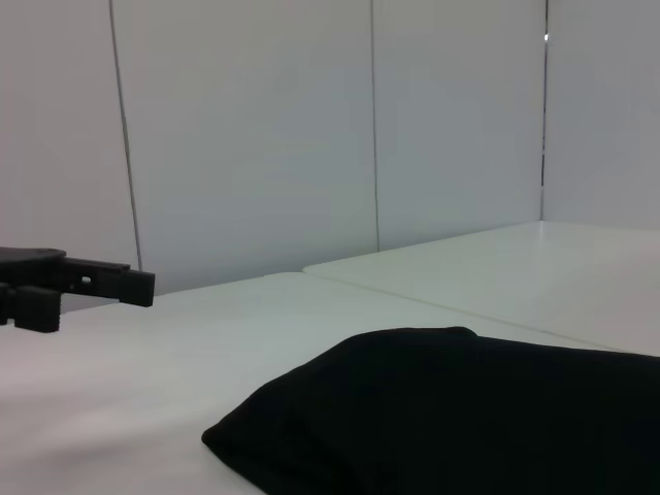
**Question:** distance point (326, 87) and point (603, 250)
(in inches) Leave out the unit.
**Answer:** 19.2

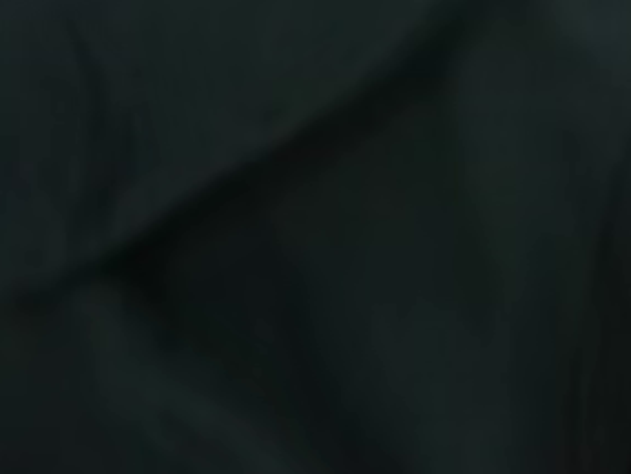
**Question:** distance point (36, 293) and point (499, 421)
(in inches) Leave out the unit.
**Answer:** 4.8

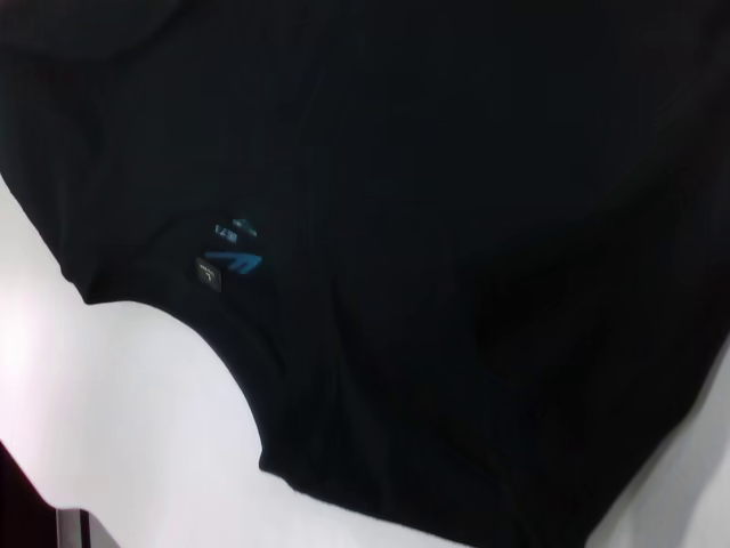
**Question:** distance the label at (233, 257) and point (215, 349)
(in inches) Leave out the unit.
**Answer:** 1.8

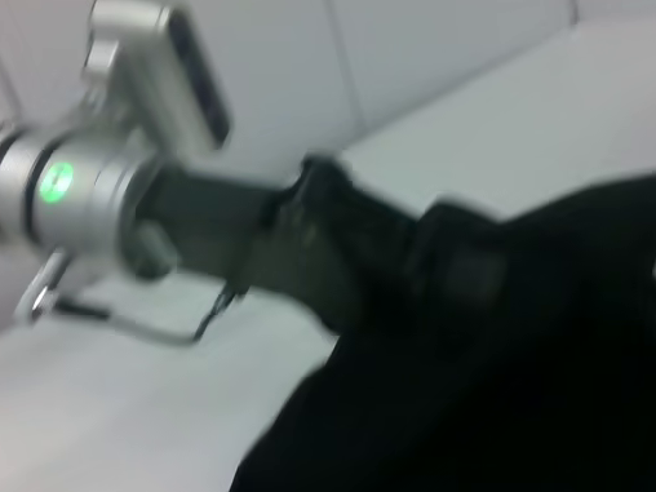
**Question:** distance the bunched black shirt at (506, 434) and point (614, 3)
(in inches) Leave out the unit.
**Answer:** 35.5

